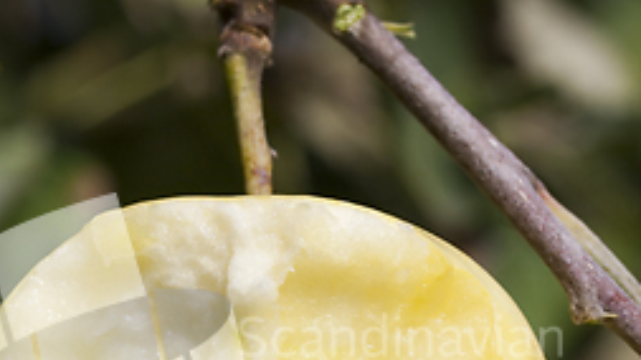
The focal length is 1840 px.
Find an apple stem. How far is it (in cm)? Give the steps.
Position in the image: (249, 110)
Edges: (241, 41), (259, 193)
Apparent size = √((259 - 241)² + (193 - 41)²) = 153 px
Physical size ≈ 1.8 cm
Distance = focal length · physical size / apparent size = 1840 · 1.8 / 153 = 21.6 cm
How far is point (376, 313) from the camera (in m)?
0.217
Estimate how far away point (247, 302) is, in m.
0.215
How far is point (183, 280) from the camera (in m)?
0.218
